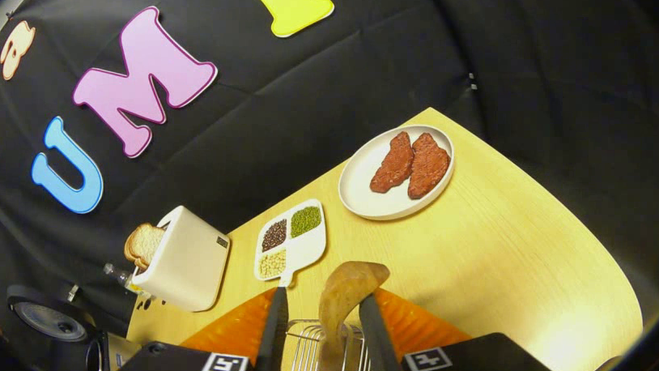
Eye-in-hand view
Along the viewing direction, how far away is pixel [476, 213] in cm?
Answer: 27.9
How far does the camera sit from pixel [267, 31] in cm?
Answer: 48.2
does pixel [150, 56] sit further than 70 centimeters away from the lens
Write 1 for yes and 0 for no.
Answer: 0
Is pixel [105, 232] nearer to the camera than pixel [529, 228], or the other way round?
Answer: pixel [529, 228]
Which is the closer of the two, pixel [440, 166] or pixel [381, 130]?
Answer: pixel [440, 166]
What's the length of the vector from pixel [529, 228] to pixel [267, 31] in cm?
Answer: 62.7
